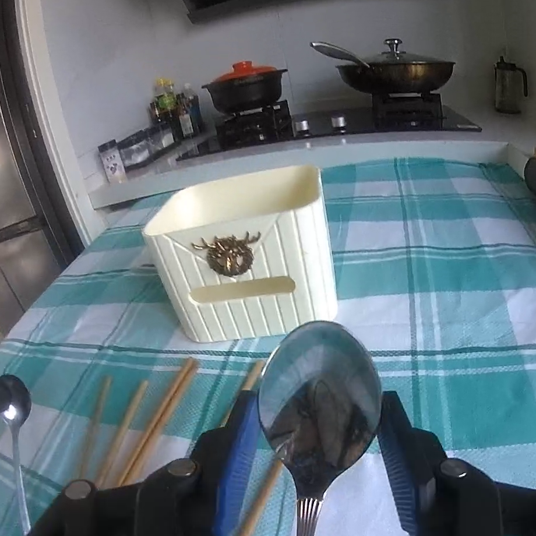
- Do you think the chopsticks @ (159, 414) or the big spoon @ (320, 397) is closer to the camera?
- the big spoon
- Edge to edge, how wide is the box @ (247, 257)? (Unit: mm)
- 152 millimetres
- Give an estimate of the distance between the chopsticks @ (159, 414) and the big spoon @ (320, 397). (Unit: mm)
- 220 millimetres
- What's the depth to the box @ (247, 257)? (Unit: mm)
- 283 millimetres
